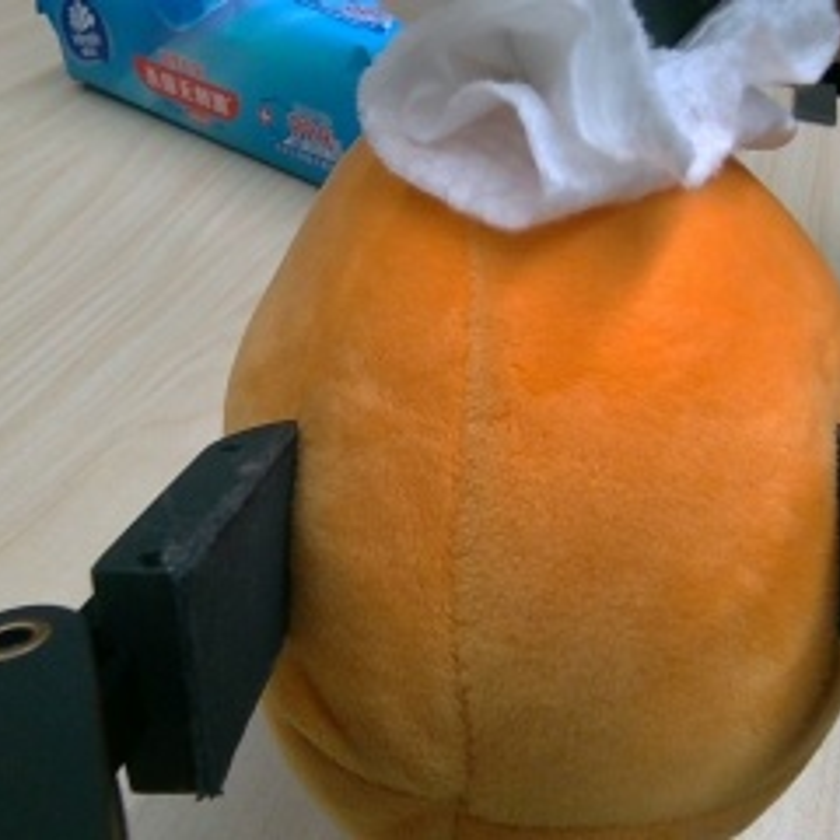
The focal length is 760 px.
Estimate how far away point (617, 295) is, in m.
0.079
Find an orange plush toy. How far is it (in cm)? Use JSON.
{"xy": [568, 386], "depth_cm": 7.6}
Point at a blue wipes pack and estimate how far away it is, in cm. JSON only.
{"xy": [246, 68], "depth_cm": 28.7}
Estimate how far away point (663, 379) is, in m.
0.077
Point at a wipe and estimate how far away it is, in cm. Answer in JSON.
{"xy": [537, 117], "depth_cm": 7.7}
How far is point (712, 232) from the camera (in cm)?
8.5
